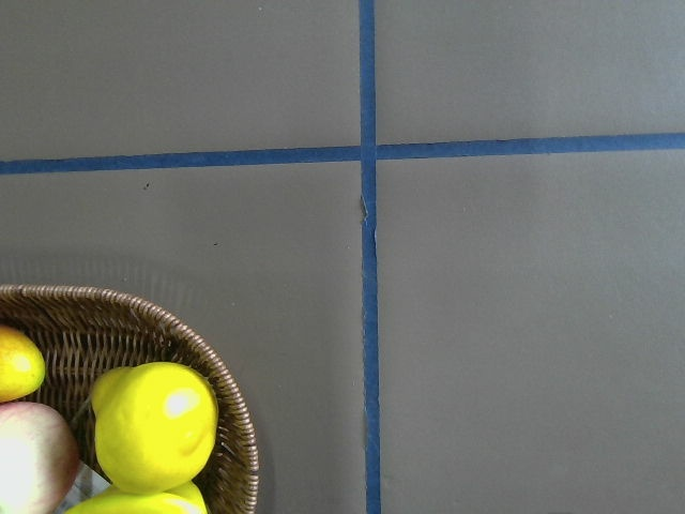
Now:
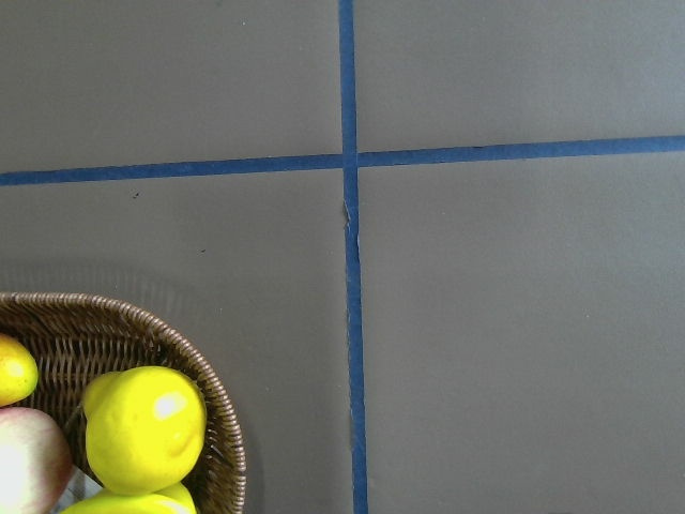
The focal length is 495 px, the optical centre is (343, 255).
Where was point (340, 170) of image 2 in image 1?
[358, 163]
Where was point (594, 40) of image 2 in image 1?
[624, 31]
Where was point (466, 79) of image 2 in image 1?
[490, 70]
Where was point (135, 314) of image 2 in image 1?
[146, 309]
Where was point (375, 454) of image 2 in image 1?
[389, 454]
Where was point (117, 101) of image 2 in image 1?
[127, 88]
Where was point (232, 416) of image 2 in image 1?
[245, 414]
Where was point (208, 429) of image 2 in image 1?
[219, 427]
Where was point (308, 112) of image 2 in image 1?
[326, 102]
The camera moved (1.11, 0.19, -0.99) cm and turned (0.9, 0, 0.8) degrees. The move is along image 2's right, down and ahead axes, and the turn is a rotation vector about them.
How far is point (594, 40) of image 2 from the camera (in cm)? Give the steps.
Match in image 1: (624, 31)
Lens distortion: small
With the camera's turn undone = (624, 31) rotated by (-0.9, 0, -0.8) degrees = (619, 36)
Disparity in x = 619 - 594 = 25 px
Pixels from centre = 619 - 343 = 276 px
Depth = (focal length * move right - pixels from centre * move ahead) / disparity = (495 * 1.11 - 276 * (-0.99)) / 25 = (549.45 - (-273.24)) / 25 = 822.69 / 25 = 32.9 cm
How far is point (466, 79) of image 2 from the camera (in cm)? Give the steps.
Match in image 1: (490, 70)
Lens distortion: small
With the camera's turn undone = (490, 70) rotated by (-0.9, 0, -0.8) degrees = (487, 77)
Disparity in x = 487 - 466 = 21 px
Pixels from centre = 487 - 343 = 144 px
Depth = (focal length * move right - pixels from centre * move ahead) / disparity = (495 * 1.11 - 144 * (-0.99)) / 21 = (549.45 - (-142.56)) / 21 = 692.01 / 21 = 33.0 cm
